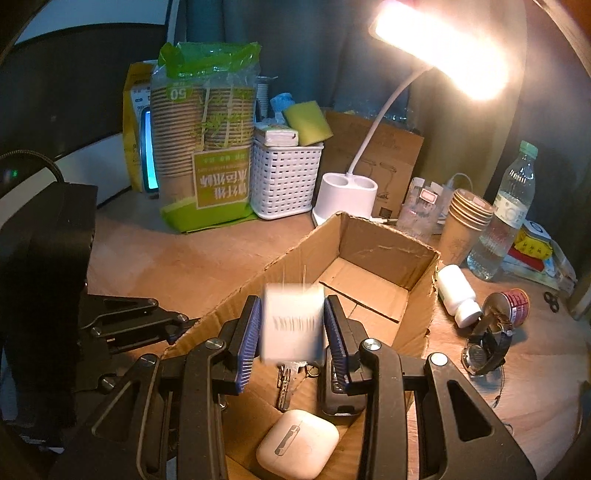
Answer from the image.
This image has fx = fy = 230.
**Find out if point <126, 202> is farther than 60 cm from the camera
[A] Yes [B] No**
[B] No

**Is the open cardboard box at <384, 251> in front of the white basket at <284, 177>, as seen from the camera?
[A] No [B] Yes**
[B] Yes

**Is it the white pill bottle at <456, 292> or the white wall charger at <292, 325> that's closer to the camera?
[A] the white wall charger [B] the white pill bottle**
[A] the white wall charger

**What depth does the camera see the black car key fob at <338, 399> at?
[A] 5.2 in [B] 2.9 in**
[A] 5.2 in

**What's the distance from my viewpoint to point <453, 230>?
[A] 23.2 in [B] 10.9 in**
[B] 10.9 in

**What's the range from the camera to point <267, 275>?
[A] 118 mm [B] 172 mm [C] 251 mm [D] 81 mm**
[B] 172 mm

